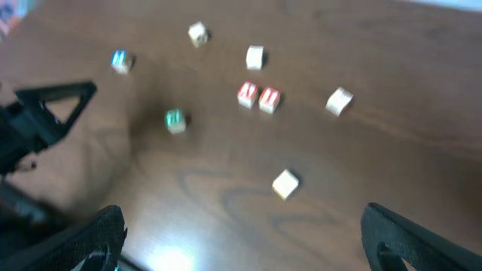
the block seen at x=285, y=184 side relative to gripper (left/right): Right
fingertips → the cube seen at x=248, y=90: 40.0 centimetres
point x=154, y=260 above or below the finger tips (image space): Below
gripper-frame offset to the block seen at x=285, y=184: 7.4 centimetres right, then 16.7 centimetres down, then 25.6 centimetres forward
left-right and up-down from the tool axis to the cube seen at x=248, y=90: 1.7 centimetres right, then 4.9 centimetres down
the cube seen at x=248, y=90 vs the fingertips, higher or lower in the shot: Higher
